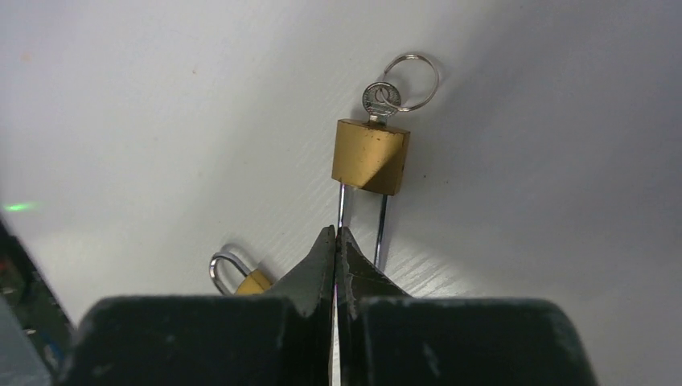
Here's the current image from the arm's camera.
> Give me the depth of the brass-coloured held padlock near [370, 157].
around 13.2 cm
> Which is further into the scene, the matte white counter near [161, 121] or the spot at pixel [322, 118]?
the matte white counter near [161, 121]
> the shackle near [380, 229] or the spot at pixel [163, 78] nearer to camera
the shackle near [380, 229]
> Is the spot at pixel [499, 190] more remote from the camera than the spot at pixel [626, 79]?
yes
